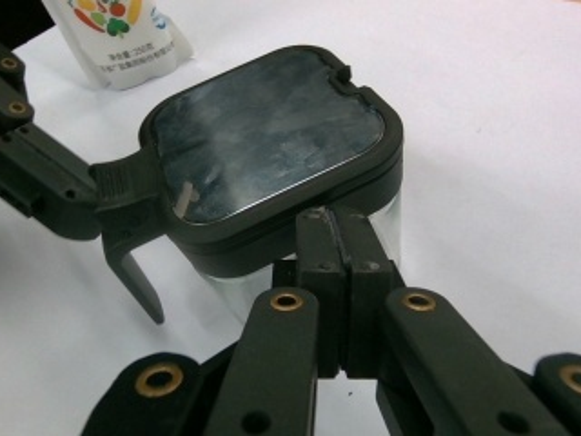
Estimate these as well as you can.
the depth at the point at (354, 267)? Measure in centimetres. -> 7.6cm
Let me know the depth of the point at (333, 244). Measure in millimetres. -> 84mm
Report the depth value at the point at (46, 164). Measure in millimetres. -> 134mm
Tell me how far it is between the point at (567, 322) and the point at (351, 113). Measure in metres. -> 0.117m
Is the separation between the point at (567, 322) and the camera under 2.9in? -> No
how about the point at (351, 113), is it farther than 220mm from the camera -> No
